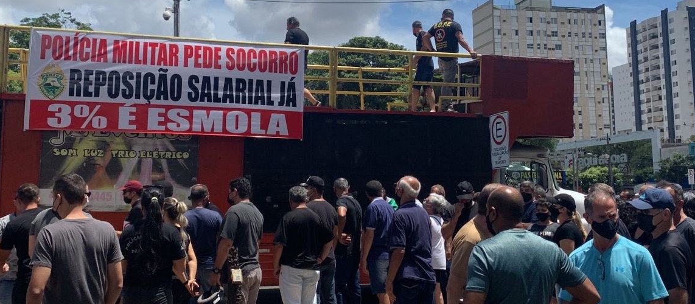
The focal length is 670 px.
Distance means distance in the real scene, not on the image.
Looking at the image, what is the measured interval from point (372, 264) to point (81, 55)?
16.6 feet

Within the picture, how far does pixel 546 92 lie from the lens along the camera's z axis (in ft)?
38.3

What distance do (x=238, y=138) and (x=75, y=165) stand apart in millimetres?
2259

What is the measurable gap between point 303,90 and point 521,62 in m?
3.95

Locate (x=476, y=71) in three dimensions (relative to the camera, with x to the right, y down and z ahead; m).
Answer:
(2.38, -1.49, 12.38)

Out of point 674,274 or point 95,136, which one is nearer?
point 674,274

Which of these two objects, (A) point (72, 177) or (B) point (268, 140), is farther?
(B) point (268, 140)

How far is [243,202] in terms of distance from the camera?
6.93 metres

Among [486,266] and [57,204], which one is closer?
[486,266]

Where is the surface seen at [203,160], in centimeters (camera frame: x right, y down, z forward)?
(-209, 13, 984)

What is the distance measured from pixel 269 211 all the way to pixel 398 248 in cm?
402

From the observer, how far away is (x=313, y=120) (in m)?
10.4

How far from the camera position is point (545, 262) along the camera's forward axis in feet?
11.2

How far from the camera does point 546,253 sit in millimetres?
3440

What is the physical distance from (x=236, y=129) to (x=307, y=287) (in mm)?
3444

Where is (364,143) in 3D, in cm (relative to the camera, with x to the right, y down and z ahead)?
(26, -14, 1049)

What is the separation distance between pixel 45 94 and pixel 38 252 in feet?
19.0

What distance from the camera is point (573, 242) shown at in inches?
245

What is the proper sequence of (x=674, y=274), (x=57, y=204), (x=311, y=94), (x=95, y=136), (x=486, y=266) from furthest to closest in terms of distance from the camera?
(x=311, y=94) → (x=95, y=136) → (x=57, y=204) → (x=674, y=274) → (x=486, y=266)

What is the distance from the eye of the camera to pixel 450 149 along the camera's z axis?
10918 millimetres

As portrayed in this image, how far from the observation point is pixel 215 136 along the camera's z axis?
9.90 m

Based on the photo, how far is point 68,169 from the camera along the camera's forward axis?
368 inches

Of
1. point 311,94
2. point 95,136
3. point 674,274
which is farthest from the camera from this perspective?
point 311,94
